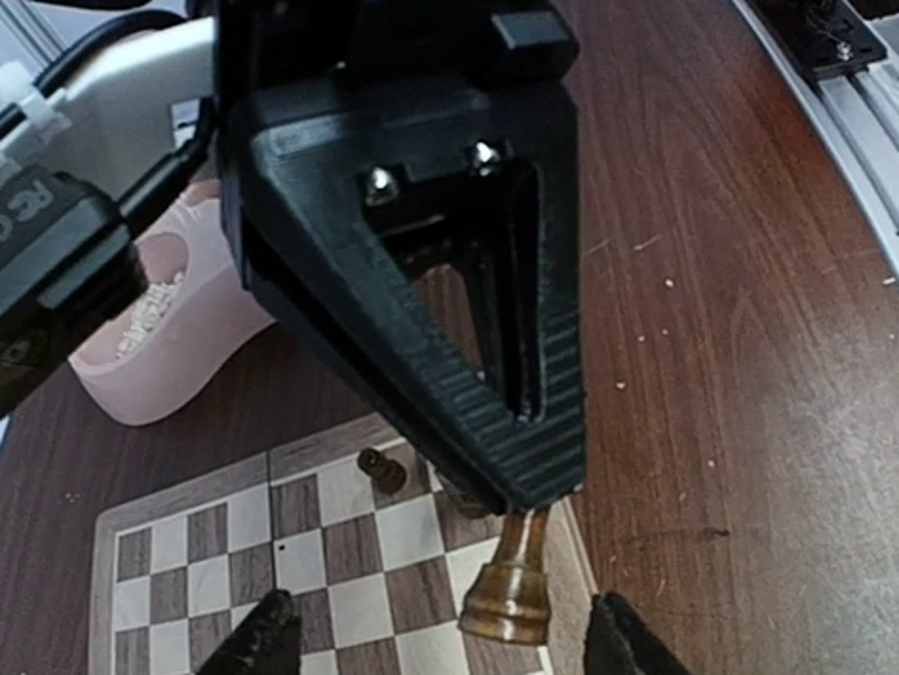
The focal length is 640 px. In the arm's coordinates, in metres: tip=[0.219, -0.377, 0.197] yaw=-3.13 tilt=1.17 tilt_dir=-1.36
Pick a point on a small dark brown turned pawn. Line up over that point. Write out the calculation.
Small dark brown turned pawn: pixel (506, 607)
Going straight down, the gripper lands at: (484, 640)
Gap right in the picture: about 0.005 m
Gap up in the picture: about 0.006 m
Picture right, in the arm's axes = (cos(yaw), sin(yaw)) = (cos(-3.13), sin(-3.13)) = (-1.000, -0.012)
Picture up, in the arm's axes = (-sin(yaw), cos(yaw)) = (0.012, -1.000)
Move = gap right * picture right + gap up * picture up = 0.005 * (-1.000, -0.012) + 0.006 * (0.012, -1.000) = (-0.005, -0.006) m
New position = tip + move = (0.219, -0.377) + (-0.005, -0.006) = (0.214, -0.383) m
Distance to move = sqrt((-0.005)^2 + (-0.006)^2) = 0.008 m
Already lined up (within 0.02 m)? 0.008 < 0.02, so yes
